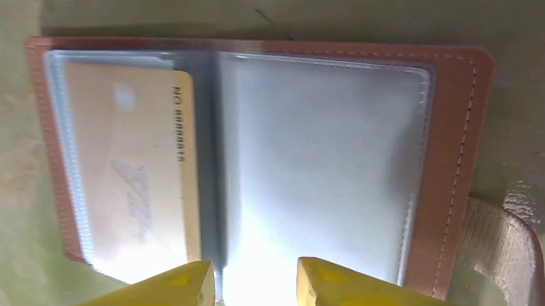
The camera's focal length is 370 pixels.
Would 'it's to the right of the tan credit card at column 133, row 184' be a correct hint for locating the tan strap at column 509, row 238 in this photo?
yes

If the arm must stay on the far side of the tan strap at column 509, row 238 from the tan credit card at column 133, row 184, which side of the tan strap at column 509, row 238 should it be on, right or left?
right

